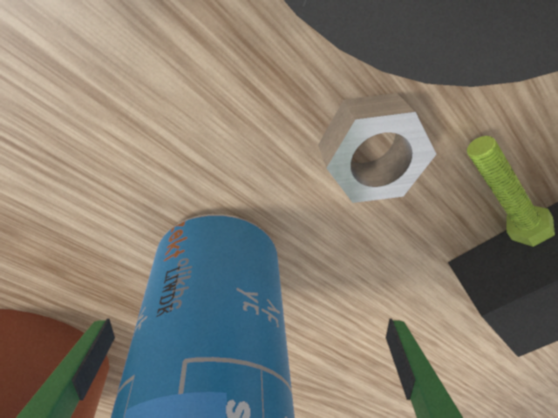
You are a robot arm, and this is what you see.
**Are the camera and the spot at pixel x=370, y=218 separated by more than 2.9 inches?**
Yep

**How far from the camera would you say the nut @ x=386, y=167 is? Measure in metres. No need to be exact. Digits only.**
0.13

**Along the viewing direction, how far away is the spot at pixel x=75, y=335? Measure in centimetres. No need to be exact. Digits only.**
18

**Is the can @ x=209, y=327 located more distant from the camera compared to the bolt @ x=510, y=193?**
Nope

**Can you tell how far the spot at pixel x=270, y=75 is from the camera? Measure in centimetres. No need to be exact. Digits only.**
12

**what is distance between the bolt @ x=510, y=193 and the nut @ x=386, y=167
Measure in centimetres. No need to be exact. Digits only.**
5

